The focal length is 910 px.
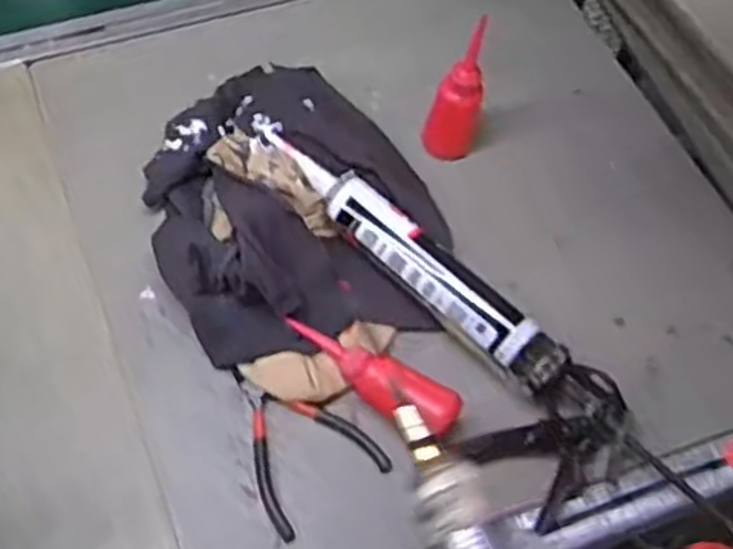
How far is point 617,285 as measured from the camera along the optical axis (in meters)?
0.872

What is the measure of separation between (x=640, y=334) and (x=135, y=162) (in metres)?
0.496

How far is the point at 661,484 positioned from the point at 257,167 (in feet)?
1.413

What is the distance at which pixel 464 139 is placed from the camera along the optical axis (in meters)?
0.884

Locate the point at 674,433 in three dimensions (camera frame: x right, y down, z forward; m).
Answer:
(0.270, 0.141, 0.829)

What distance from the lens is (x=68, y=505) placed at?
0.690 metres

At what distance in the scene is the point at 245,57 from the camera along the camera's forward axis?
0.916 meters

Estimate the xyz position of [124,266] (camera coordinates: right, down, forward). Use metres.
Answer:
(-0.221, -0.007, 0.810)

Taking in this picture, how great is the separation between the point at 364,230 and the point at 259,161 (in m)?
0.114

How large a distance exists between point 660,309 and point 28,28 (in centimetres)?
75.3

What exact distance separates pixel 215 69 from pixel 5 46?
25.2 cm

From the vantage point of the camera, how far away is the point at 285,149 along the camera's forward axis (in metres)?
0.857

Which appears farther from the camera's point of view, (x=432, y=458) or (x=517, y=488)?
(x=517, y=488)

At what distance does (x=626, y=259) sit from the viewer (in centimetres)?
89.0

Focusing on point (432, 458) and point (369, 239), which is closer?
point (432, 458)

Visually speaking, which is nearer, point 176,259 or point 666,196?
point 176,259

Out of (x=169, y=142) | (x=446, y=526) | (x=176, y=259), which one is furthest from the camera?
(x=169, y=142)

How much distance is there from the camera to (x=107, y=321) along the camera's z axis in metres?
0.785

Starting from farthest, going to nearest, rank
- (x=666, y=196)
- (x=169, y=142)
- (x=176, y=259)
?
(x=666, y=196), (x=169, y=142), (x=176, y=259)

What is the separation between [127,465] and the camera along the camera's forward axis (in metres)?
0.716

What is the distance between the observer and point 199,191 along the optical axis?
32.78 inches

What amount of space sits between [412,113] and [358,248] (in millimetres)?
193

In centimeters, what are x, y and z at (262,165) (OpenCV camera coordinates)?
(-9.4, -9.8, 81.2)
